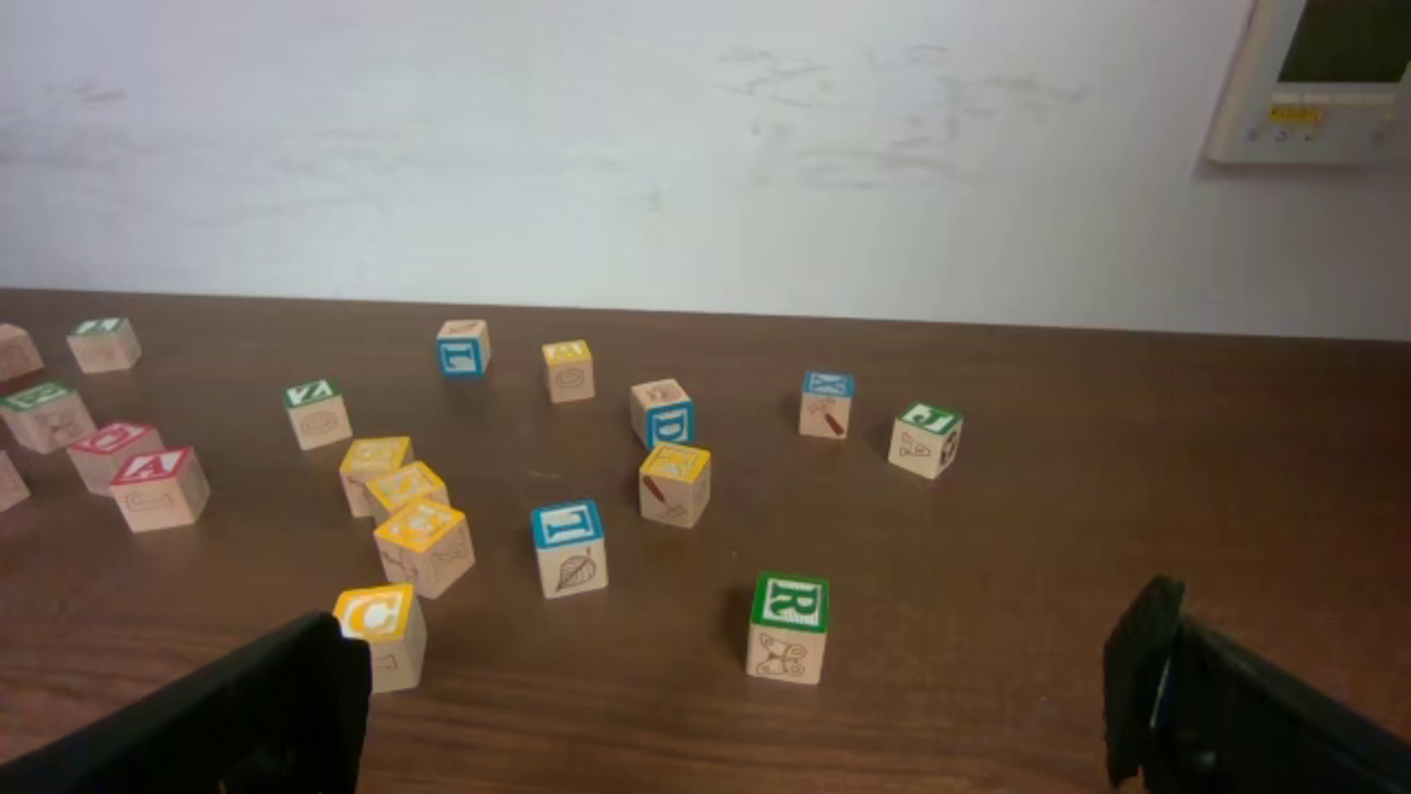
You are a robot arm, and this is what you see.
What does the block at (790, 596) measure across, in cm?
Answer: approx. 2.9 centimeters
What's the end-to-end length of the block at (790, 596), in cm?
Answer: approx. 4.2 centimeters
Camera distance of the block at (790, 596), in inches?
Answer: approx. 11.6 inches
